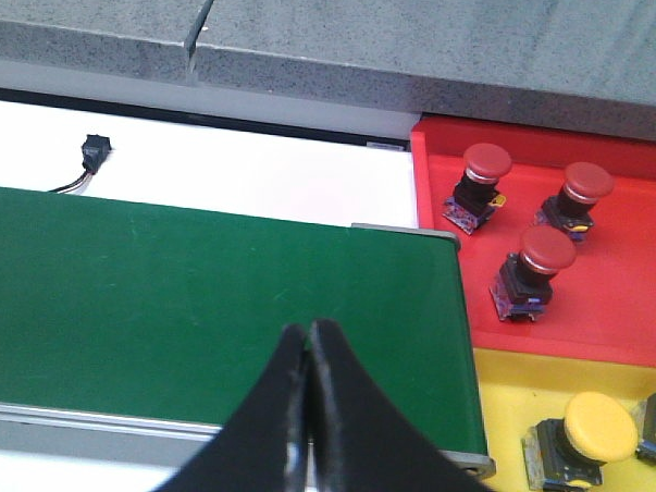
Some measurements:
Trimming one side off the image so that the domed red button at (487, 160) is cut out, which side goes, the right or left?
A. left B. right
Answer:
B
Looking at this photo's reflection in a mirror, which side of the picture is the domed red button at (487, 160) on, right or left?
A. right B. left
Answer:
B
